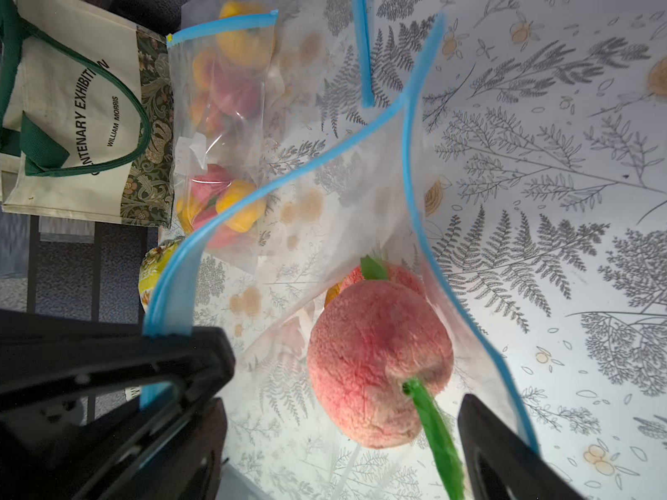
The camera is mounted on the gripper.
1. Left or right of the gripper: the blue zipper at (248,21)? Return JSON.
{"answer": "left"}
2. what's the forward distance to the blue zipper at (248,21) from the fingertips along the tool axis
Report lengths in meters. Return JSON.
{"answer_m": 0.334}
